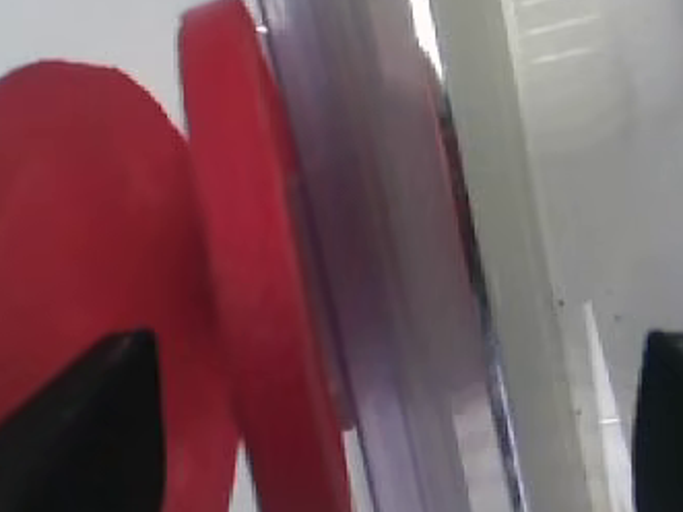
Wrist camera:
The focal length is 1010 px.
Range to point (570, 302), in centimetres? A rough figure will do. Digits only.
17
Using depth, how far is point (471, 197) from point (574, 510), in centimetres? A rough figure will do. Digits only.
6
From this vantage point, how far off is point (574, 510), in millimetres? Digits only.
180
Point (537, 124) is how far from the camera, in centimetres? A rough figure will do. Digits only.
16
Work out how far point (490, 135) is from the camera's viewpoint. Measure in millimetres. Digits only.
166
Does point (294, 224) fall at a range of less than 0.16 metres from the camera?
yes
